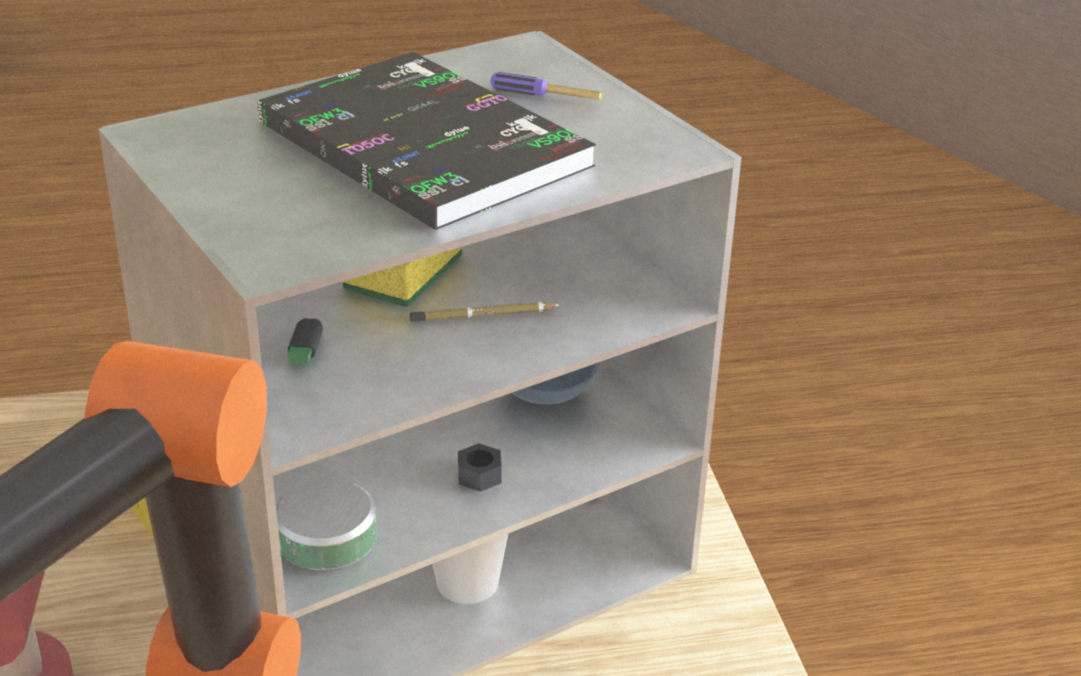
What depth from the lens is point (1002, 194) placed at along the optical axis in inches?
145.83

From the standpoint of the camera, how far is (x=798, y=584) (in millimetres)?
2515

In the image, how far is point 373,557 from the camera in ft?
4.077

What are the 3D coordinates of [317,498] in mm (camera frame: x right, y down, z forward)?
(-188, 136, 1250)

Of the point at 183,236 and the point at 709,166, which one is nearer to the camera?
the point at 183,236

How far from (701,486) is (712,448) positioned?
1435 millimetres

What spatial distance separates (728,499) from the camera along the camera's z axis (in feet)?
8.847

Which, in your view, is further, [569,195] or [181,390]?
[569,195]

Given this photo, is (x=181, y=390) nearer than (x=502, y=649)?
Yes

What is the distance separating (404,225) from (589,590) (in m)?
0.484

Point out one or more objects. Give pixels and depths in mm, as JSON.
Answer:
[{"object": "pencil", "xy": [480, 311], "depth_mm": 1275}, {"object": "plug", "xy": [305, 340], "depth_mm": 1217}]

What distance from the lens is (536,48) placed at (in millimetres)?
1390

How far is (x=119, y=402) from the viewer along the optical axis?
3.119 ft

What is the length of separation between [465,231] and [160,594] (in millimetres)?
553

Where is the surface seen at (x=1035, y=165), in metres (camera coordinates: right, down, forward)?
(1.230, -0.429, 3.679)

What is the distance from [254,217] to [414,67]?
10.28 inches

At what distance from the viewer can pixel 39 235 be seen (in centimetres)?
343.4

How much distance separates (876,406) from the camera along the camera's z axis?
9.662 feet
